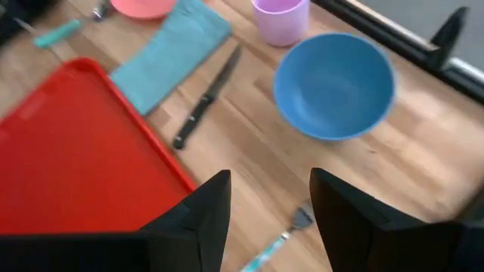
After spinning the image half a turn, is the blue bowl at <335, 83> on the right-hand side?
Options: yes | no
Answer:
no
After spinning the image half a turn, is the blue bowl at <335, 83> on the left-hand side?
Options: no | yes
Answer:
yes
